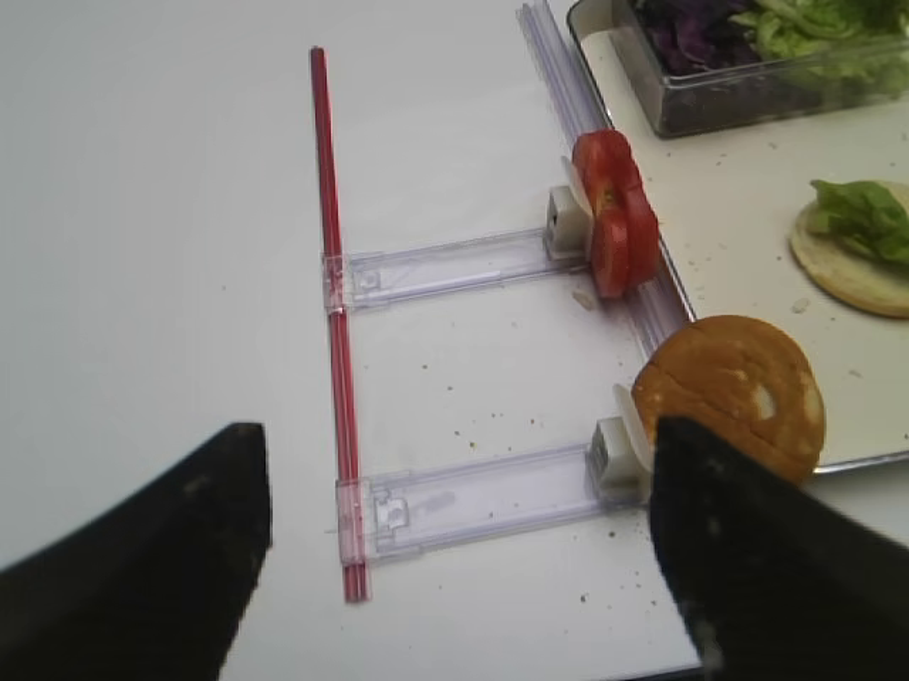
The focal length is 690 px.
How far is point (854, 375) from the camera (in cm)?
35.1
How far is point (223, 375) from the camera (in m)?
0.380
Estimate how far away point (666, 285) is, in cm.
38.3
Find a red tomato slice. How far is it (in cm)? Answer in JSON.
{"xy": [611, 230], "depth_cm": 34.7}
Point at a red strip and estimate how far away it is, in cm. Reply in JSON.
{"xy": [343, 375], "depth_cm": 37.5}
